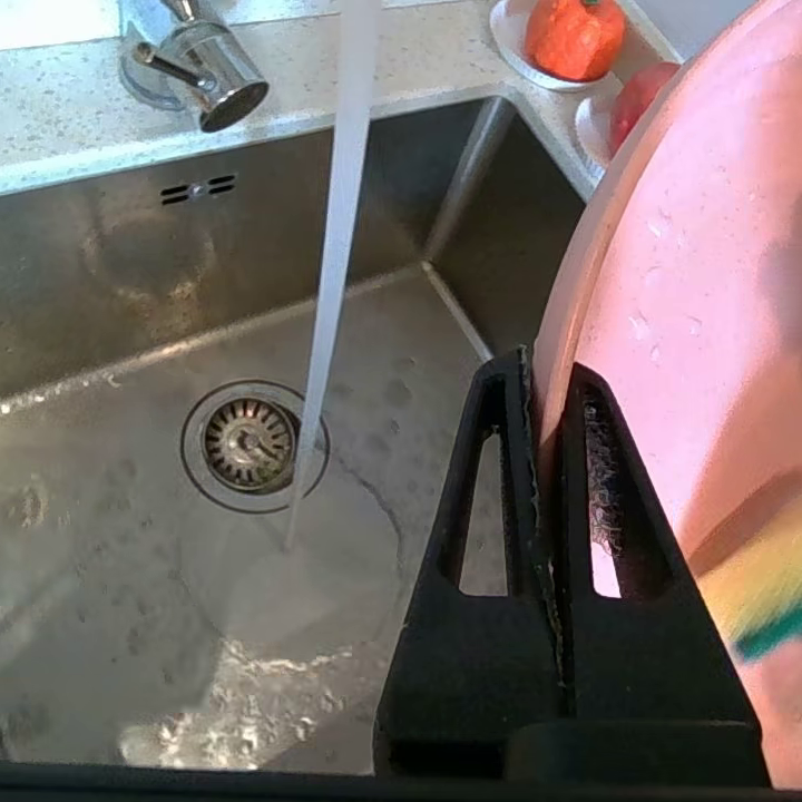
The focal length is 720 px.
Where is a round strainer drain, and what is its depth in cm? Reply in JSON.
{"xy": [243, 421], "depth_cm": 57.1}
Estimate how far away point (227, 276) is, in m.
0.55
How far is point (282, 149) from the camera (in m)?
0.48
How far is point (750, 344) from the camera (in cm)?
18.3
